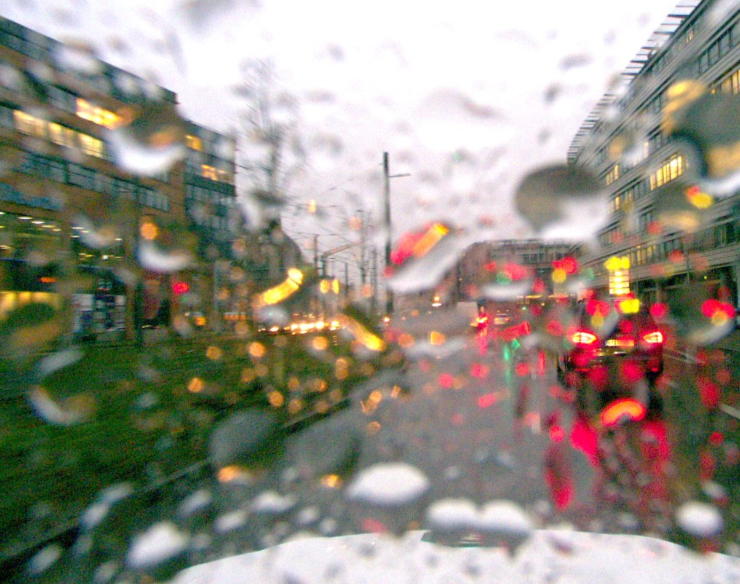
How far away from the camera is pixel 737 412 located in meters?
7.96

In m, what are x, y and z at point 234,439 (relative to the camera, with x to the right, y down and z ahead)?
(-1.44, 1.62, 6.92)

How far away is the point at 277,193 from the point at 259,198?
0.36 m

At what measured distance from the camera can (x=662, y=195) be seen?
5047cm

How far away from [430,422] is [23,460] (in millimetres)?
4525

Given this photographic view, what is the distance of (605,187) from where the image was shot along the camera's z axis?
5250 cm

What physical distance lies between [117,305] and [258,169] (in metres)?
56.4

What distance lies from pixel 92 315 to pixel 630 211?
5027 centimetres

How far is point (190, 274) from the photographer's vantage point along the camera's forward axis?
3727 cm

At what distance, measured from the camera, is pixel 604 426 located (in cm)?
1001

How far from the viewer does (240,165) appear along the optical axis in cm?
1088

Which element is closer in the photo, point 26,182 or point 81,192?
point 26,182

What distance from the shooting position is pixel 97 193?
60097 millimetres

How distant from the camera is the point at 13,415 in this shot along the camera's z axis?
33.2ft

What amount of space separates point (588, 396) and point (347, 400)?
14.1ft

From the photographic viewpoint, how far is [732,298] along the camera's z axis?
39.4 metres

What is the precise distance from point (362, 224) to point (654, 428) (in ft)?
45.8

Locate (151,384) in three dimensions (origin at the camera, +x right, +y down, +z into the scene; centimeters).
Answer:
(-487, 212, 1466)

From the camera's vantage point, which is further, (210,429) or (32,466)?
(210,429)

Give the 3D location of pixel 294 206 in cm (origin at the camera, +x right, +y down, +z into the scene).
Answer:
(-129, -155, 1139)

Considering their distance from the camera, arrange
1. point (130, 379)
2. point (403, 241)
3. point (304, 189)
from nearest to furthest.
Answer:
1. point (304, 189)
2. point (130, 379)
3. point (403, 241)

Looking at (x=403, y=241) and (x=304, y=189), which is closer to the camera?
(x=304, y=189)

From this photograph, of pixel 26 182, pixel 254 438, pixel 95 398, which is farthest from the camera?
pixel 26 182
